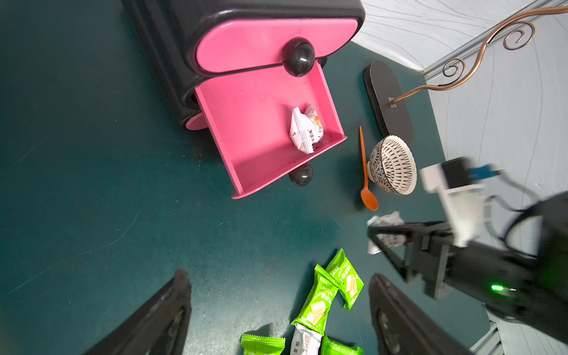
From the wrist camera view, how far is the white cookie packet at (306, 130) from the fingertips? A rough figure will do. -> About 6in straight-line.
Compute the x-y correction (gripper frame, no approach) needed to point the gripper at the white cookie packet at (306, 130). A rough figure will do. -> Move 1in right and 1in up.
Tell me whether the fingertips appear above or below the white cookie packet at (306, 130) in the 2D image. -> In the 2D image, the fingertips are below the white cookie packet at (306, 130).
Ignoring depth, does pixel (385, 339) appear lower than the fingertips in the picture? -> Yes.
